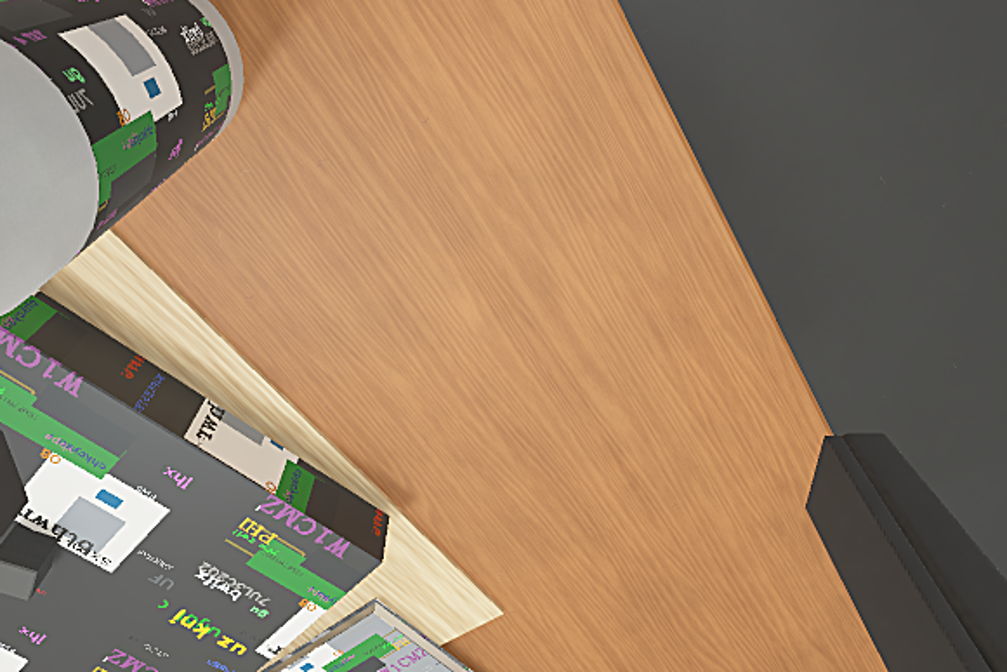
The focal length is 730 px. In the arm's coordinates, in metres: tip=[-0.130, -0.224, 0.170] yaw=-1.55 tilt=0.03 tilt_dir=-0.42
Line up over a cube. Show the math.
Cube: pixel (21, 563)
Where the gripper would land: (457, 94)
Gap right in the picture: about -0.194 m
Gap up in the picture: about -0.192 m
Picture right, in the arm's axes = (cos(yaw), sin(yaw)) = (cos(-1.55), sin(-1.55)) = (0.021, -1.000)
Picture up, in the arm's axes = (-sin(yaw), cos(yaw)) = (1.000, 0.021)
Move = gap right * picture right + gap up * picture up = -0.194 * (0.021, -1.000) + (-0.192) * (1.000, 0.021) = (-0.196, 0.190) m
New position = tip + move = (-0.130, -0.224) + (-0.196, 0.190) = (-0.326, -0.034) m
Length of the move = sqrt((-0.196)^2 + 0.190^2) = 0.273 m
Lined up before the move (within 0.02 m)? 0.273 >= 0.02, so no
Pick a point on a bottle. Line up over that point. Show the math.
Bottle: pixel (54, 125)
Where the gripper would land: (457, 94)
Gap right in the picture: about -0.084 m
Gap up in the picture: about 0.024 m (measured parallel to the ground, though from here the point appears below the landing spot)
Picture right, in the arm's axes = (cos(yaw), sin(yaw)) = (cos(-1.55), sin(-1.55)) = (0.021, -1.000)
Picture up, in the arm's axes = (-sin(yaw), cos(yaw)) = (1.000, 0.021)
Move = gap right * picture right + gap up * picture up = -0.084 * (0.021, -1.000) + 0.024 * (1.000, 0.021) = (0.022, 0.085) m
New position = tip + move = (-0.130, -0.224) + (0.022, 0.085) = (-0.108, -0.139) m
Length of the move = sqrt(0.022^2 + 0.085^2) = 0.088 m
Lined up before the move (within 0.02 m)? 0.088 >= 0.02, so no
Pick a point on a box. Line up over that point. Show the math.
Box: pixel (136, 509)
Where the gripper would land: (457, 94)
Gap right in the picture: about -0.148 m
Gap up in the picture: about -0.178 m
Picture right, in the arm's axes = (cos(yaw), sin(yaw)) = (cos(-1.55), sin(-1.55)) = (0.021, -1.000)
Picture up, in the arm's axes = (-sin(yaw), cos(yaw)) = (1.000, 0.021)
Move = gap right * picture right + gap up * picture up = -0.148 * (0.021, -1.000) + (-0.178) * (1.000, 0.021) = (-0.181, 0.144) m
New position = tip + move = (-0.130, -0.224) + (-0.181, 0.144) = (-0.311, -0.080) m
Length of the move = sqrt((-0.181)^2 + 0.144^2) = 0.231 m
Lined up before the move (within 0.02 m)? 0.231 >= 0.02, so no
